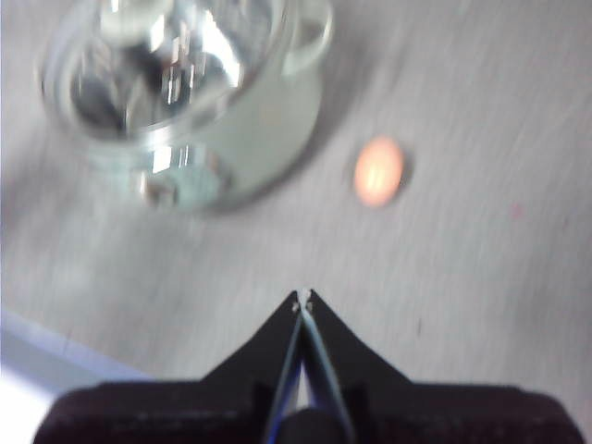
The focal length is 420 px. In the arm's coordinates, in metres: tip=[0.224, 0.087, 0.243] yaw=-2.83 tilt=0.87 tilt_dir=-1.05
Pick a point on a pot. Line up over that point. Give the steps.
Pot: pixel (249, 119)
Going straight down, the gripper lands at: (368, 384)
Error right in the image ≈ -0.073 m
Error up in the image ≈ 0.186 m
Image right, in the arm's axes = (cos(yaw), sin(yaw)) = (cos(-2.83), sin(-2.83)) = (-0.952, -0.307)
Image up, in the arm's axes = (-sin(yaw), cos(yaw)) = (0.307, -0.952)
Move = error right · image right + error up · image up = -0.073 · (-0.952, -0.307) + 0.186 · (0.307, -0.952) = (0.127, -0.155) m
Goal = tip + move = (0.224, 0.087) + (0.127, -0.155) = (0.351, -0.068) m
Distance to move = √(0.127² + (-0.155)²) = 0.200 m
Already lined up (within 0.02 m)? 0.200 ≥ 0.02, so no
